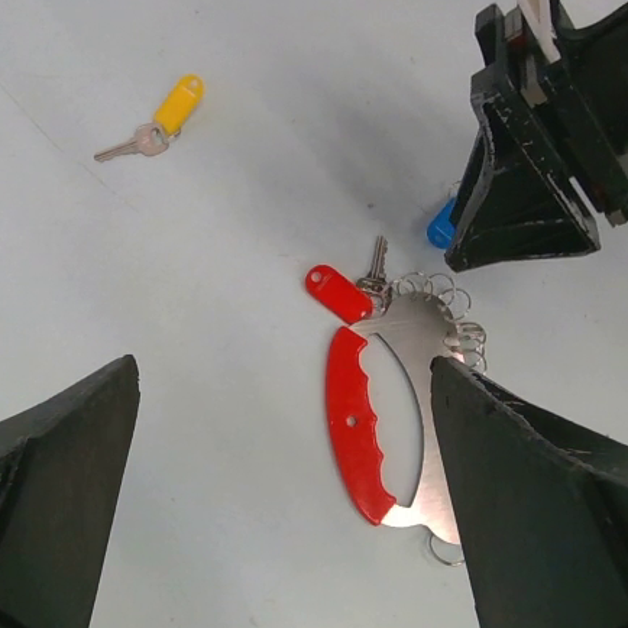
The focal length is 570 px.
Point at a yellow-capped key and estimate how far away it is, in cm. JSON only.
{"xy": [175, 110], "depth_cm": 40.0}
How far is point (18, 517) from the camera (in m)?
0.084
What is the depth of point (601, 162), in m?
0.233
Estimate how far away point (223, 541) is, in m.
0.315
